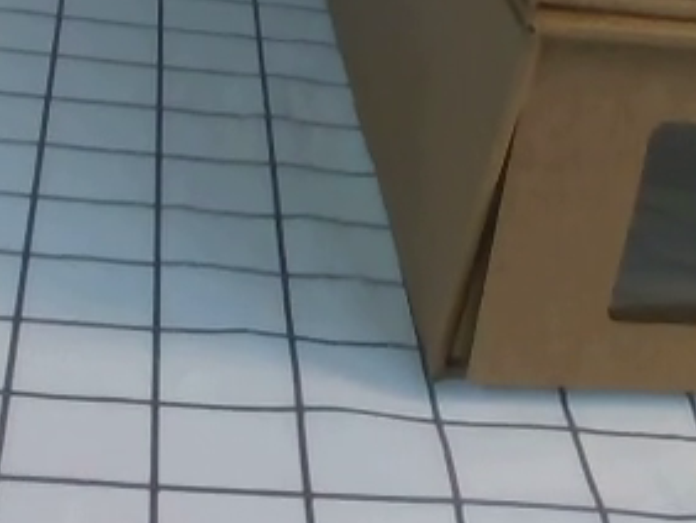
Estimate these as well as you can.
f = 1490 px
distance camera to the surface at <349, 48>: 0.68m
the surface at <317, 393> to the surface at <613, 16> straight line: 0.16m
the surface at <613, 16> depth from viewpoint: 0.44m
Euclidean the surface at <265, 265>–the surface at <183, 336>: 0.06m
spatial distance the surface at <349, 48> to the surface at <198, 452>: 0.27m
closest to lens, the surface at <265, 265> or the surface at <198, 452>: the surface at <198, 452>
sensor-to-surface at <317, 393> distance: 0.50m
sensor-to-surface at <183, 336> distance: 0.51m
